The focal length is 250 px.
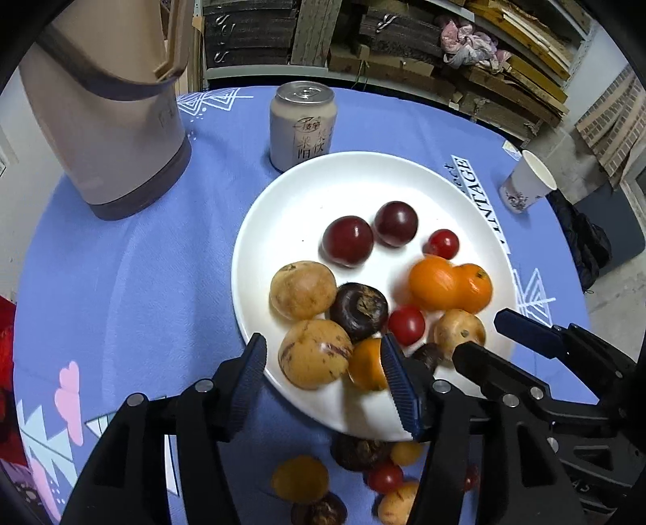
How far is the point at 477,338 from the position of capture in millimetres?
162

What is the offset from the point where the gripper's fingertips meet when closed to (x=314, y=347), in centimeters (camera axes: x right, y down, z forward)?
(-0.5, 0.6, 0.4)

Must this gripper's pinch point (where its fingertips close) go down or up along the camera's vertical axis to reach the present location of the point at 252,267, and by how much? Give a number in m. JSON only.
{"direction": "up", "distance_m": 0.040}

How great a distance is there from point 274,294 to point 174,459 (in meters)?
0.16

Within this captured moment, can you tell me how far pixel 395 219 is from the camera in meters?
0.19

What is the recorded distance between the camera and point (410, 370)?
8.6 centimetres

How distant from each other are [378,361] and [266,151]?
0.25 m

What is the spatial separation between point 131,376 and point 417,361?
0.692 feet

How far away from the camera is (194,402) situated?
0.06 meters

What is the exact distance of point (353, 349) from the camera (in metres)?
0.16

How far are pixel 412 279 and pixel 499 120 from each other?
1.36 m

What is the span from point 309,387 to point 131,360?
0.499 ft

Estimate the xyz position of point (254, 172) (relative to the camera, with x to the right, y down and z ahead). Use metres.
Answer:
(-0.074, -0.110, 0.242)

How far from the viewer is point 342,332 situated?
0.472 feet

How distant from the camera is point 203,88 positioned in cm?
81.4

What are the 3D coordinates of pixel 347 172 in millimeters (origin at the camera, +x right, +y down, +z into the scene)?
(22, -101, 230)

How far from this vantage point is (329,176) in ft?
0.74

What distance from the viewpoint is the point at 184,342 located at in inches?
6.61

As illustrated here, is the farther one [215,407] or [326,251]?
[326,251]

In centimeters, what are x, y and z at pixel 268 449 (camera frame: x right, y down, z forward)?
(-4.1, 12.6, 14.4)

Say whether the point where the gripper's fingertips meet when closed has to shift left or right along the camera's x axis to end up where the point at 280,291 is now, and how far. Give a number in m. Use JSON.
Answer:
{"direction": "left", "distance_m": 0.027}

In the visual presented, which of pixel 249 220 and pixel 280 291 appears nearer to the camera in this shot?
pixel 280 291

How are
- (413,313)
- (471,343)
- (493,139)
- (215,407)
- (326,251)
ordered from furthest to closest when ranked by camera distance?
(493,139) > (326,251) > (413,313) > (471,343) > (215,407)

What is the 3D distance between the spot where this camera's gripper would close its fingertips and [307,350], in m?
0.01

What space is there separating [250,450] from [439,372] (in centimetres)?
16.0

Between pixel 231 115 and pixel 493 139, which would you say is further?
pixel 493 139

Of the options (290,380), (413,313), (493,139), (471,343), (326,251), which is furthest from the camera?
(493,139)
